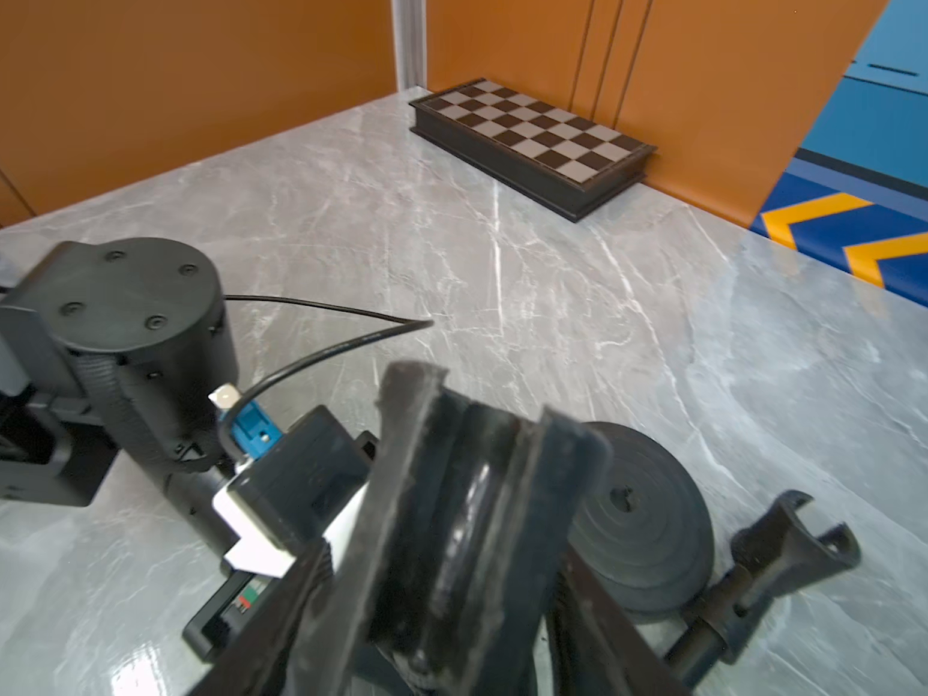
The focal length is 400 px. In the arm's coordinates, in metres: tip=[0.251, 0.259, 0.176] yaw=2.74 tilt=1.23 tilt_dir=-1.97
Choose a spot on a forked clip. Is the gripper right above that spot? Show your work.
Forked clip: at (792, 537)
Going straight down, the gripper lands at: (442, 661)
Gap right in the image ≈ 0.181 m
Gap up in the image ≈ 0.043 m
Image right, in the arm's axes = (cos(yaw), sin(yaw)) = (cos(2.74), sin(2.74)) = (-0.920, 0.391)
Image up, in the arm's axes = (-sin(yaw), cos(yaw)) = (-0.391, -0.920)
Move = gap right * image right + gap up * image up = 0.181 * (-0.920, 0.391) + 0.043 * (-0.391, -0.920) = (-0.183, 0.031) m
Target = tip + move = (0.251, 0.259) + (-0.183, 0.031) = (0.068, 0.290) m
Length of the move = sqrt((-0.183)^2 + 0.031^2) = 0.186 m
Lined up (within 0.02 m)? 0.186 >= 0.02, so no
